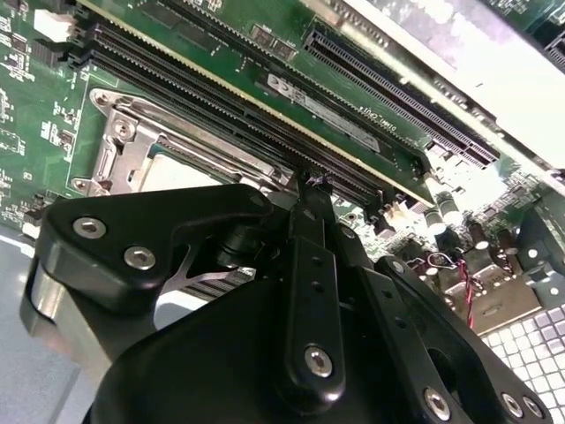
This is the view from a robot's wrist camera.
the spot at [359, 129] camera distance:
13.2 cm
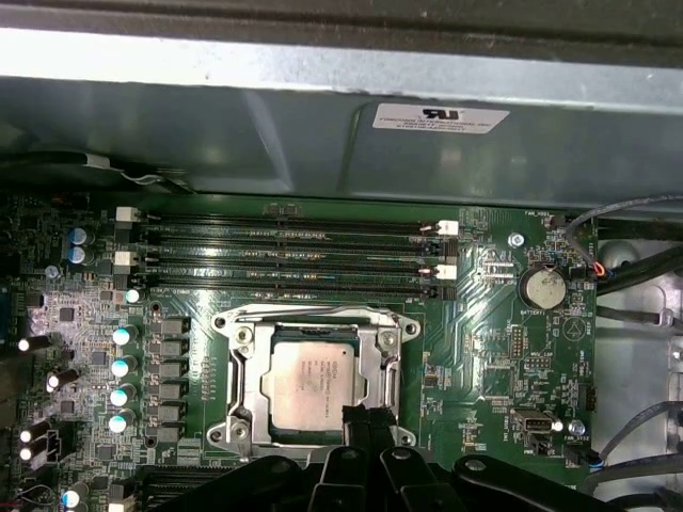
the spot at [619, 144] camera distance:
11.4 cm
